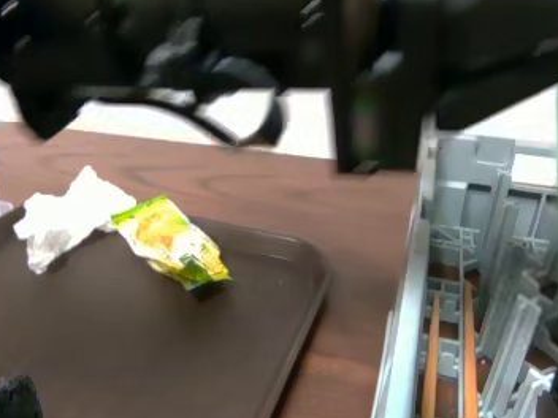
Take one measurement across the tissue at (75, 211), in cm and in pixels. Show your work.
Physical size: about 8.9 cm
Edges: (25, 241), (118, 186)
Size in pixels = sqrt((118 - 25)^2 + (241 - 186)^2) = 108 px
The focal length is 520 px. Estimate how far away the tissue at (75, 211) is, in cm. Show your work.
Depth = focal length * physical size / size in pixels = 520 * 8.9 / 108 = 42.9 cm
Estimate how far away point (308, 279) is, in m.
0.403
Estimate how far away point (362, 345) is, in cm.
34.4
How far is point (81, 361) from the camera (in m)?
0.323
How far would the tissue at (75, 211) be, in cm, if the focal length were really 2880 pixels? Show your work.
Depth = focal length * physical size / size in pixels = 2880 * 8.9 / 108 = 237.3 cm
